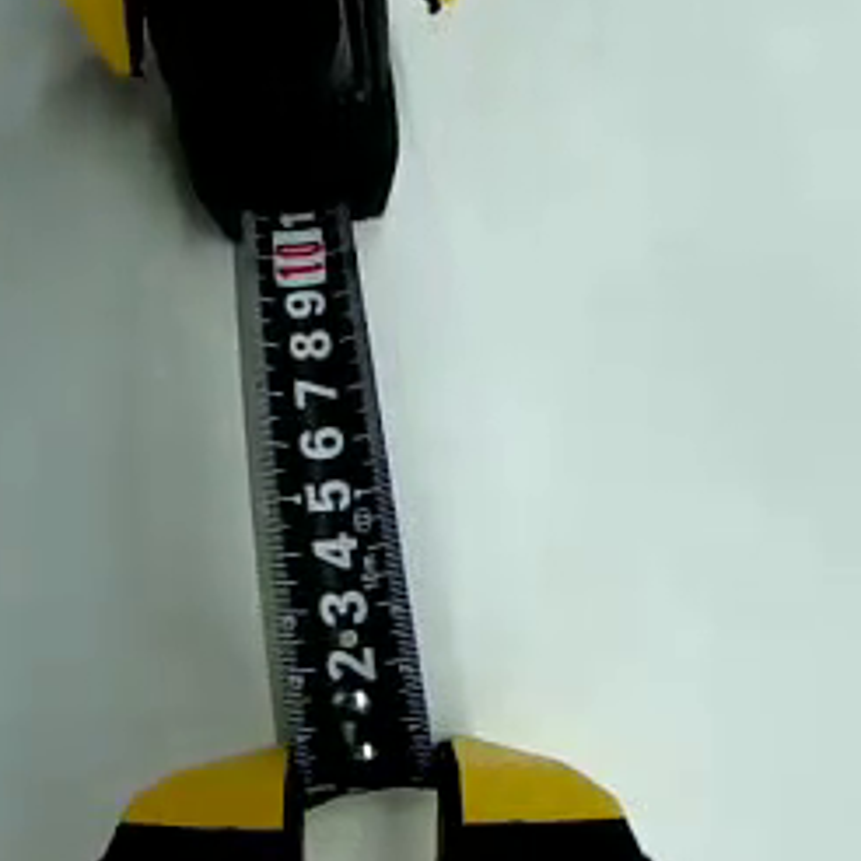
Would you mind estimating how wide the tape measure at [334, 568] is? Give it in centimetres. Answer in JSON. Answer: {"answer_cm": 2.3}
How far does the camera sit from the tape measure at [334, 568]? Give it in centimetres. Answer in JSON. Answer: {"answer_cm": 12.1}
